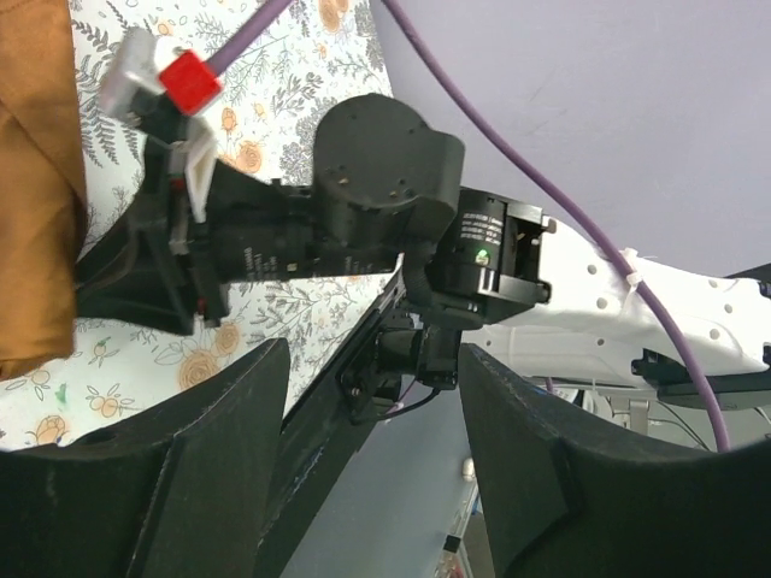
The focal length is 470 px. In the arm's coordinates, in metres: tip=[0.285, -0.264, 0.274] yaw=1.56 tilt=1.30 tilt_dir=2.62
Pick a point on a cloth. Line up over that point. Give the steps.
Cloth: pixel (41, 159)
Where the gripper would land: (34, 346)
Gap right in the image ≈ -0.003 m
Gap up in the image ≈ 0.105 m
Image right, in the arm's axes = (cos(yaw), sin(yaw)) = (cos(1.56), sin(1.56)) = (0.011, 1.000)
Image up, in the arm's axes = (-sin(yaw), cos(yaw)) = (-1.000, 0.011)
Move = gap right * image right + gap up * image up = -0.003 * (0.011, 1.000) + 0.105 * (-1.000, 0.011) = (-0.105, -0.002) m
New position = tip + move = (0.285, -0.264) + (-0.105, -0.002) = (0.180, -0.266) m
Distance to move = sqrt((-0.105)^2 + (-0.002)^2) = 0.105 m
Already lined up (within 0.02 m)? 0.105 >= 0.02, so no
